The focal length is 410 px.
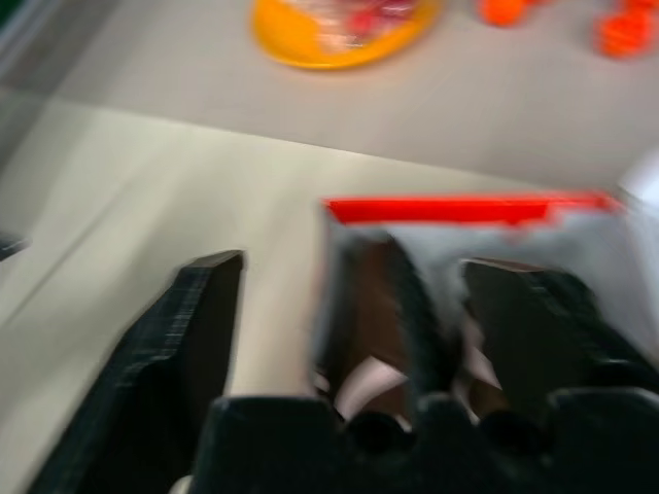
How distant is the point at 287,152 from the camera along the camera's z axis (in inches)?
14.12

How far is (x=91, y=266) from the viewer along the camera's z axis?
14.02 inches

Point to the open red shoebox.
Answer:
(462, 211)

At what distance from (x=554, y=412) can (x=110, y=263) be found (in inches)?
14.57

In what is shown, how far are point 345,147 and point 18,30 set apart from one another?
428 mm

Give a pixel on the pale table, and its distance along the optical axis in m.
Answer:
(166,185), 0.376 m

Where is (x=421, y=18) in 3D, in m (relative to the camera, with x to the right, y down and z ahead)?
(0.090, -0.210, 0.368)

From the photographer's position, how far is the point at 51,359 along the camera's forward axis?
0.325 m

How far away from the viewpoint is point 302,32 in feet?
1.309

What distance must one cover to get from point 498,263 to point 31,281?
0.410 meters

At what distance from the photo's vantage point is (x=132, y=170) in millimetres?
394

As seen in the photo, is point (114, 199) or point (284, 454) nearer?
point (284, 454)

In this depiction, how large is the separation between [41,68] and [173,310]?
0.601 m

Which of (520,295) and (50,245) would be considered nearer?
(520,295)

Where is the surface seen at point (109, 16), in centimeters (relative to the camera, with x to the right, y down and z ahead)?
(-28.4, -30.4, 52.9)

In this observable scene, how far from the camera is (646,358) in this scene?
61 millimetres

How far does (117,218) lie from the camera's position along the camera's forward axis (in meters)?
0.372

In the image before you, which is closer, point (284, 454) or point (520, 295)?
point (284, 454)

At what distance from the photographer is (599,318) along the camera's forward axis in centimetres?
6.5
